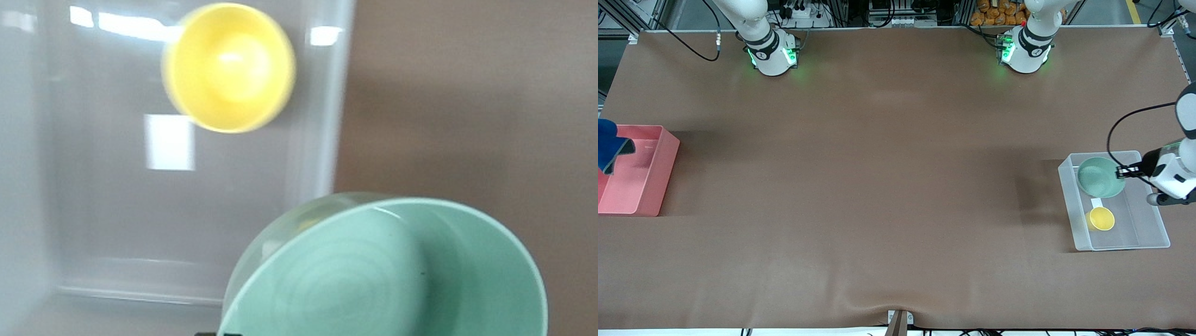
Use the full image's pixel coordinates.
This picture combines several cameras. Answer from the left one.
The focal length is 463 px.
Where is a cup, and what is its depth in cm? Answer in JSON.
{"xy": [228, 68], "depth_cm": 33.9}
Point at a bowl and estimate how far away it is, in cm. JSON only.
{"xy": [386, 318], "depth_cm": 19.2}
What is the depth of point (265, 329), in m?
0.188
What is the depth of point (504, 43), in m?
0.348
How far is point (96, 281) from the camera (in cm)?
42.3
